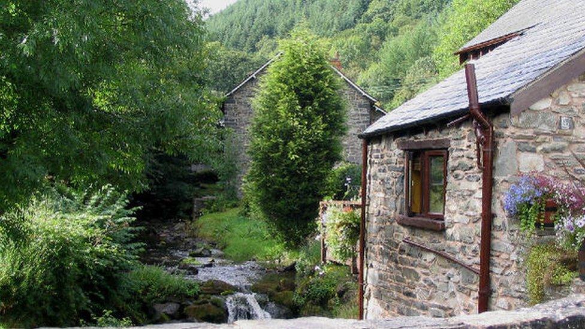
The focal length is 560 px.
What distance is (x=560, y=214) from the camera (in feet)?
19.7

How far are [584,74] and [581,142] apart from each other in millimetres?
802

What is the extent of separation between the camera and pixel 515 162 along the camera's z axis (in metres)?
6.34

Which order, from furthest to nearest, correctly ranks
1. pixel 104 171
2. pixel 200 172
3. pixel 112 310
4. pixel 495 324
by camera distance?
pixel 200 172 → pixel 112 310 → pixel 104 171 → pixel 495 324

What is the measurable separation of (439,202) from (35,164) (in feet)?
16.9

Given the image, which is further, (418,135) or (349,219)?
(349,219)

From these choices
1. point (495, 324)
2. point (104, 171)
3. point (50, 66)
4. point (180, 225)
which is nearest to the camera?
point (495, 324)

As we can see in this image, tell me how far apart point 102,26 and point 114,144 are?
182 cm

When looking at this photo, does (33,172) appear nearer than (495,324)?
No

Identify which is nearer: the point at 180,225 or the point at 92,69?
the point at 92,69

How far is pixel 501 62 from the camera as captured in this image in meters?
8.68

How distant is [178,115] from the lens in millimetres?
8445

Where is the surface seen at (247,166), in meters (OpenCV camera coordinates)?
(-2.30, 0.12, 28.83)

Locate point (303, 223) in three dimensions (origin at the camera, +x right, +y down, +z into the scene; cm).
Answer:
(37, 199, 1880)

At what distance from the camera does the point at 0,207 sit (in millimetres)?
6980

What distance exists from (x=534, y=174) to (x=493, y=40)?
8.90m

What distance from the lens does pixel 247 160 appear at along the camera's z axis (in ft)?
94.8

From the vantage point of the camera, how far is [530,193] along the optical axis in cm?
604

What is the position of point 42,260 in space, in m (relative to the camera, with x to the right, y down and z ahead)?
(-3.97, 1.53, 8.89)

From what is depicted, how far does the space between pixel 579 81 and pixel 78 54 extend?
570cm

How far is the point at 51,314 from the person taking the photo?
879 centimetres

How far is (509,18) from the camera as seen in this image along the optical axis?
50.0 ft

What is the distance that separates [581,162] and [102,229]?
8578 millimetres
